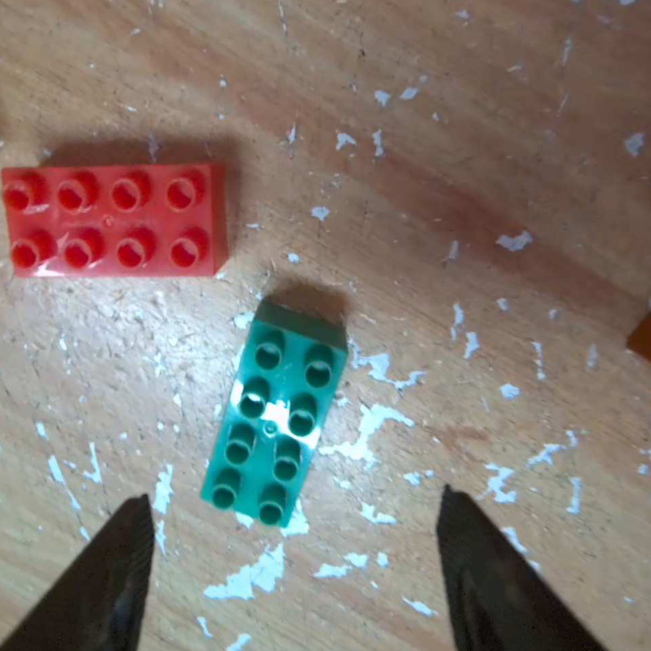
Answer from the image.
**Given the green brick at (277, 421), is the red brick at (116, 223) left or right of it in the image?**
left

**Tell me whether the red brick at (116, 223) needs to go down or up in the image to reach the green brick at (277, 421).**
down

